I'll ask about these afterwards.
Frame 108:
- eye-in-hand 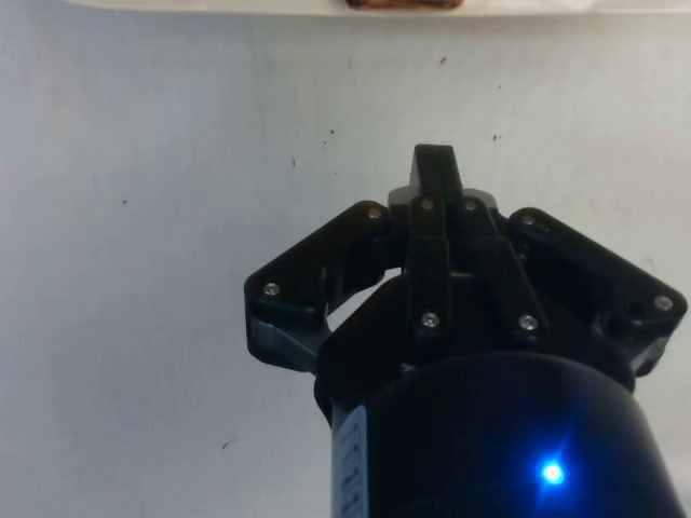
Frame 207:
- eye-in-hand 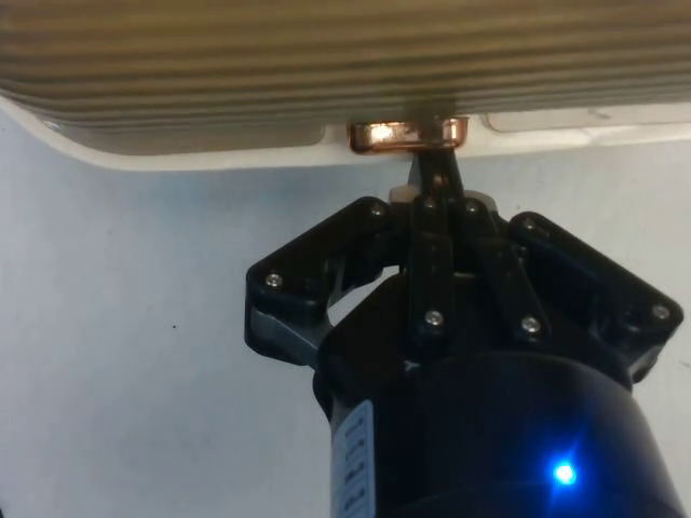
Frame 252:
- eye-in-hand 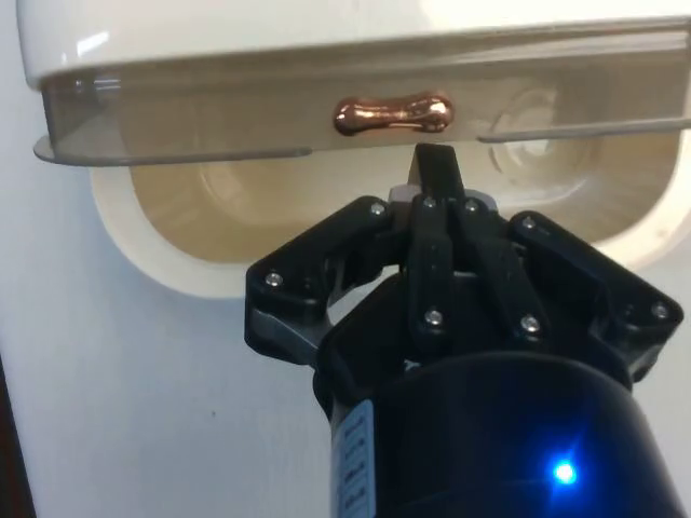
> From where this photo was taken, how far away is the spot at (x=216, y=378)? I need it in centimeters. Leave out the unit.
55.8
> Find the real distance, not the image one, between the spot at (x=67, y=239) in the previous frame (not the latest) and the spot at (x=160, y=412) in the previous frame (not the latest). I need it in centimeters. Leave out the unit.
14.8
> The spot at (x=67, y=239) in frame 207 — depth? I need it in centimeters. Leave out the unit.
45.4
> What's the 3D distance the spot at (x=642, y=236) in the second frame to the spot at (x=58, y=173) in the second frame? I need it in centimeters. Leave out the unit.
38.0
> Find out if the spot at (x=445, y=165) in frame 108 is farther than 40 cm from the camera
nope
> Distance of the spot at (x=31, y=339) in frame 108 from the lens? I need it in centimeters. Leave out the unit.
49.7
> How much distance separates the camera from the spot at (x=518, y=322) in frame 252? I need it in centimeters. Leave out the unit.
13.5
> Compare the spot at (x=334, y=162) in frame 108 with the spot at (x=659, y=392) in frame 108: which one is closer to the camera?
spot at (x=334, y=162) in frame 108
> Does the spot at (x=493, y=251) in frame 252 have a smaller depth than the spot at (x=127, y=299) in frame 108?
yep
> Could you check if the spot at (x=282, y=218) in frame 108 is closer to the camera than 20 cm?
nope
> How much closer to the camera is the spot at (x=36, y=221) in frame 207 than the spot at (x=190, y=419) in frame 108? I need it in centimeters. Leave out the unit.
8.3
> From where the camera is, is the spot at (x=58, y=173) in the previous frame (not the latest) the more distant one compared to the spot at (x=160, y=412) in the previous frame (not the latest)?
nope
